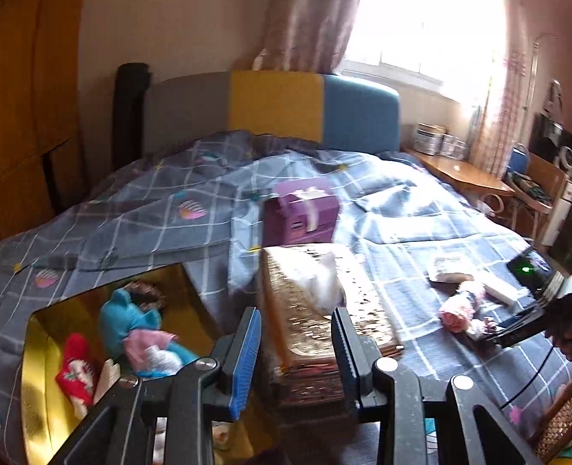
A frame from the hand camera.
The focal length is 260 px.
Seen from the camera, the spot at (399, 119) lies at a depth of 1.067 m.
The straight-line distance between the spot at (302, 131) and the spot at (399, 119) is 0.481 m.
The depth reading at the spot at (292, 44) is 0.991 m.
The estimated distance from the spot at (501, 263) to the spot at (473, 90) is 1.587 m.
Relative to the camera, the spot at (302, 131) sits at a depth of 1.017 m.
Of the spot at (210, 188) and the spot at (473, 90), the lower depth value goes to the spot at (210, 188).
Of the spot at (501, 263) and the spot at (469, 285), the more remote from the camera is the spot at (501, 263).
